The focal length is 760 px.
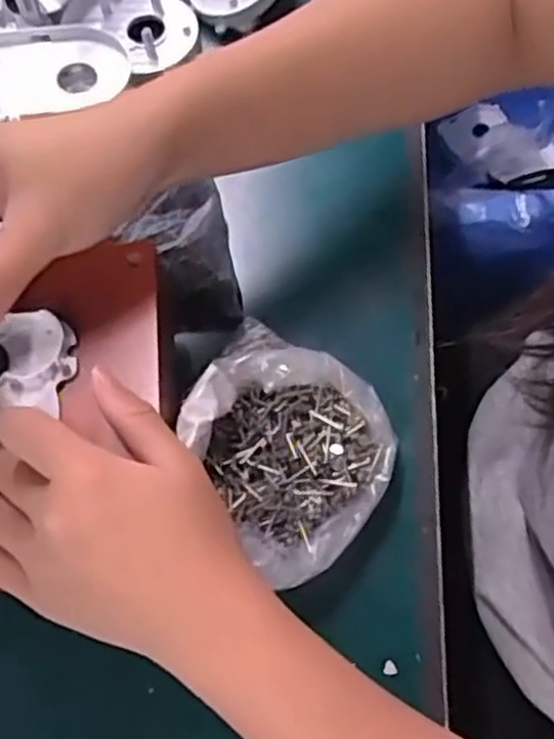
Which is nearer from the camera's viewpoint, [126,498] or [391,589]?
[126,498]

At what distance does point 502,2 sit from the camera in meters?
0.358

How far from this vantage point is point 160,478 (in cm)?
28.8

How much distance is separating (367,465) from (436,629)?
85 mm

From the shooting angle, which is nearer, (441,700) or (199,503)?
(199,503)

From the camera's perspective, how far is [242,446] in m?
0.369

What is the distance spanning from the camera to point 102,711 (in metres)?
0.338

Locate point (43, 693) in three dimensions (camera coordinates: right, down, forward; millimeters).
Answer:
(-107, 149, 336)

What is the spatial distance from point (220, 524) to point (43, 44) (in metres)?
0.326

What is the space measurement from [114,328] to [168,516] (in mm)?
107

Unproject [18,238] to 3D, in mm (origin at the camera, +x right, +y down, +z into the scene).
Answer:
(-101, -49, 306)

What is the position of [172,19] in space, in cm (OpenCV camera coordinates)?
(-6.5, -21.4, 49.9)

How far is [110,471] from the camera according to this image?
28.5 cm

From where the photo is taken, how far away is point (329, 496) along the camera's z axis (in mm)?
356

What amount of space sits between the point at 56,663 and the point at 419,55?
1.073ft

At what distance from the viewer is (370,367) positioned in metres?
0.426

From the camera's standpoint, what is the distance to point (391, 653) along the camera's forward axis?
347 mm

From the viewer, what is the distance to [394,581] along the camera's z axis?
0.359m

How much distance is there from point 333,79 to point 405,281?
120 millimetres

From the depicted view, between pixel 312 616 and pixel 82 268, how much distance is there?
0.195 m
